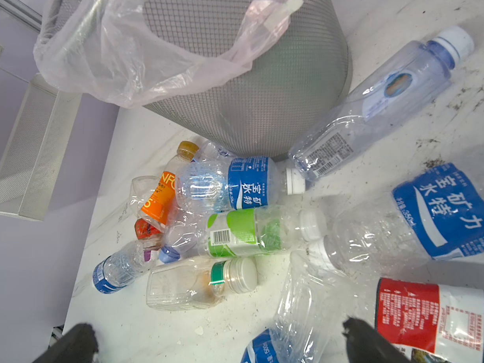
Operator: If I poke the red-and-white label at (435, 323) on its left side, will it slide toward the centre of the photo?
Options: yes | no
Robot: no
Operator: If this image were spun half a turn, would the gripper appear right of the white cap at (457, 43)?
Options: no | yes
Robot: yes
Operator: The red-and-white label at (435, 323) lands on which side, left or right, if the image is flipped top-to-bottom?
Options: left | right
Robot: right
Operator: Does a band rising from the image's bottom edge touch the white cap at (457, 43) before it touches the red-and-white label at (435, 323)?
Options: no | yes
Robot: no
